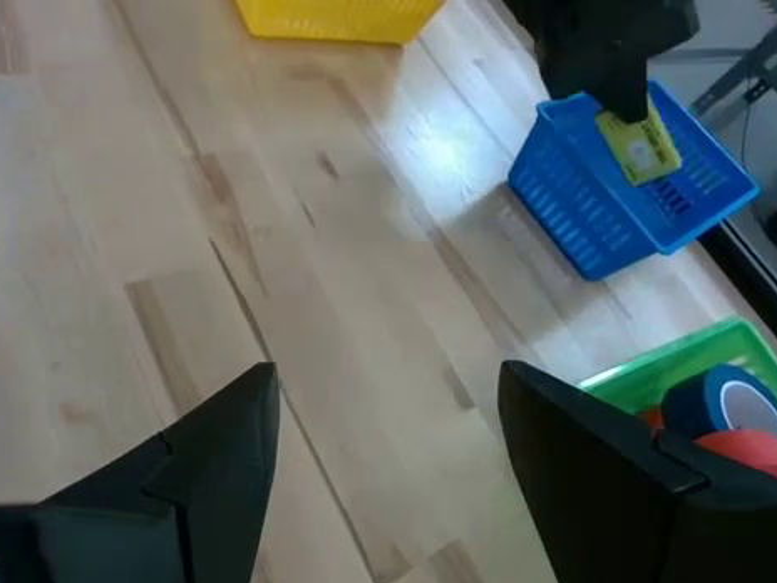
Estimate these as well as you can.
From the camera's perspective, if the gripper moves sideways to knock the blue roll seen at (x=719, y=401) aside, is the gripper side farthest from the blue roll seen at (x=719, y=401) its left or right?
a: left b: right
a
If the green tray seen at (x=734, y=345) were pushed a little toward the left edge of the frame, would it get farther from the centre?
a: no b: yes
a
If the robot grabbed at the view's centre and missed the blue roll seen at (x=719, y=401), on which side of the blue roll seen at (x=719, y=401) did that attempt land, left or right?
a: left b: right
a
